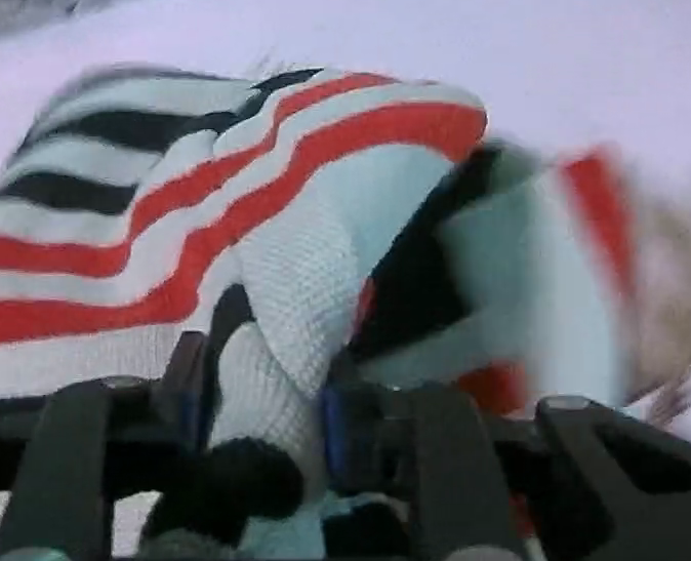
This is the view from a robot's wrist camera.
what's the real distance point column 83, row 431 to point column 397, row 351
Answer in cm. 16.3 cm
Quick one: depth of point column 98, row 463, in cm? 7.6 cm
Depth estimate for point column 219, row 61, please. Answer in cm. 40.7 cm
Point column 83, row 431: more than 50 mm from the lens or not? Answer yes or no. yes
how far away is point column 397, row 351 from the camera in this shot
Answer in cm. 23.8 cm
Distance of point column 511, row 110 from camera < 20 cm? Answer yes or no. no
